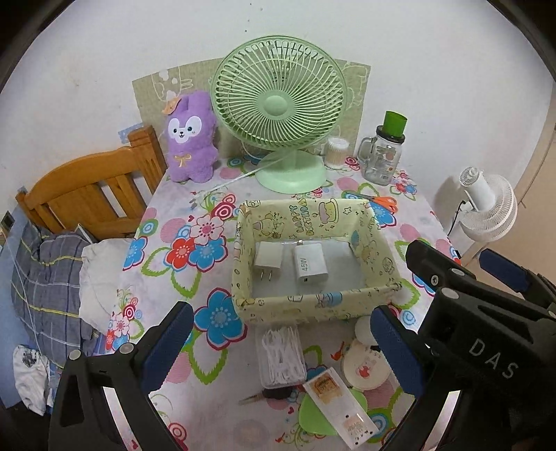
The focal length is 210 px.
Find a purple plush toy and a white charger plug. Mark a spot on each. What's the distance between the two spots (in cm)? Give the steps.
Purple plush toy: pixel (191, 124), depth ≈ 39.7 cm
White charger plug: pixel (311, 270), depth ≈ 30.5 cm
Offset in the image plane ≈ 39.1 cm
Depth offset = 39.7 - 30.5 = 9.2 cm
Total distance = sqrt(offset in the image plane^2 + depth offset^2) = sqrt(39.1^2 + 9.2^2) = 40.2 cm
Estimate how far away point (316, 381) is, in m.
0.217
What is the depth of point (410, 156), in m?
0.576
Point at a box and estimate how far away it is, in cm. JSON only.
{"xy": [292, 220], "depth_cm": 32.5}
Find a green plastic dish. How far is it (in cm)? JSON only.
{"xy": [313, 422], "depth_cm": 19.9}
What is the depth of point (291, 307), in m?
0.211
